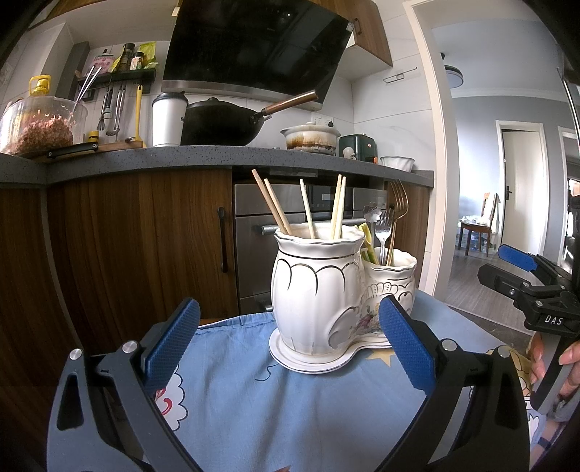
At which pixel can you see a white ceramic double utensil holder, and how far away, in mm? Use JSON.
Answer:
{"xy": [318, 302], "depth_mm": 181}

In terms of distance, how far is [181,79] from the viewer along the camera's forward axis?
0.742 m

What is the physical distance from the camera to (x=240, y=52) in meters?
0.772

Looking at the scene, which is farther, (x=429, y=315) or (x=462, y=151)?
(x=462, y=151)

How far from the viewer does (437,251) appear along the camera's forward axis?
1013 mm

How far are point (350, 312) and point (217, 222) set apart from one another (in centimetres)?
39.0

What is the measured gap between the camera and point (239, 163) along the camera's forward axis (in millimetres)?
469

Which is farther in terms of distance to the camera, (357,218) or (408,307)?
(357,218)

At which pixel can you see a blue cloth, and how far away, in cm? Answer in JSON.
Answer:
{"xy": [276, 407], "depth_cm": 16.4}

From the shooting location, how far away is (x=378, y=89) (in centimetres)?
115.1

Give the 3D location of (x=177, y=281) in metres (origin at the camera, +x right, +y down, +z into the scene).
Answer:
(-0.255, 0.101, 0.468)

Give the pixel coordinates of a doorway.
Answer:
(518, 203)

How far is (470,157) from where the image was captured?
7.947 feet

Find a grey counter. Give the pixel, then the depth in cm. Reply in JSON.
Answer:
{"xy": [216, 155], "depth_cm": 43.9}

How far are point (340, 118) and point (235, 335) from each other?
58.19 inches

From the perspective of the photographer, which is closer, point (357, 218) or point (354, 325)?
point (354, 325)

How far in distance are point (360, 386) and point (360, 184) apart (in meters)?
0.738

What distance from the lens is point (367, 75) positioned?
118.1 centimetres

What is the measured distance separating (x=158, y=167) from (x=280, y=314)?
37.8 centimetres

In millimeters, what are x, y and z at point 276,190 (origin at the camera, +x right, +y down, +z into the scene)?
(-27, -122, 562)

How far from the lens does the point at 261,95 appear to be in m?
0.973
